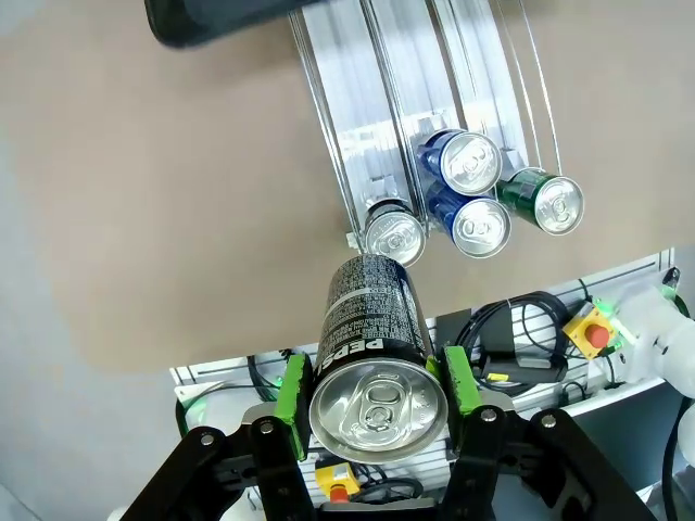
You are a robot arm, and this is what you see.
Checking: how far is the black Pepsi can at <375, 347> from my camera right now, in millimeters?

132 mm

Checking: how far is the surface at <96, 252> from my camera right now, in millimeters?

481 mm

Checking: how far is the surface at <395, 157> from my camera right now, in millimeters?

429 mm

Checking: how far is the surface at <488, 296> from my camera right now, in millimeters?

490 mm

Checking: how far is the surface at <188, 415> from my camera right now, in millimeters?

717 mm

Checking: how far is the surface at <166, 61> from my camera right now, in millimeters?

399 mm

